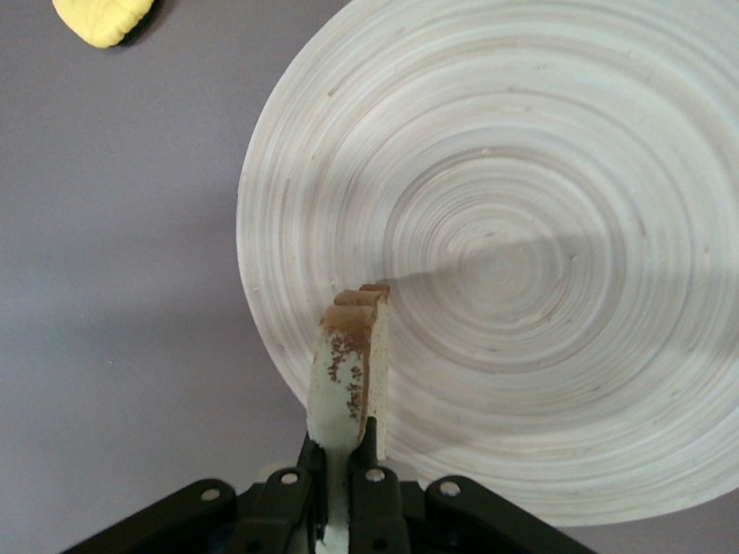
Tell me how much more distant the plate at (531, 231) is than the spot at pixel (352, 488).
4.9 inches
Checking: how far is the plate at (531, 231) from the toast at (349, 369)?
6.1 inches
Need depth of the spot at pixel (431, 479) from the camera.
11.5 inches
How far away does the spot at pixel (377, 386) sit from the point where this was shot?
6.5 inches
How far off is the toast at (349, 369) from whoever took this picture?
4.8 inches
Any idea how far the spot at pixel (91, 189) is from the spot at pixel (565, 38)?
14.2 inches
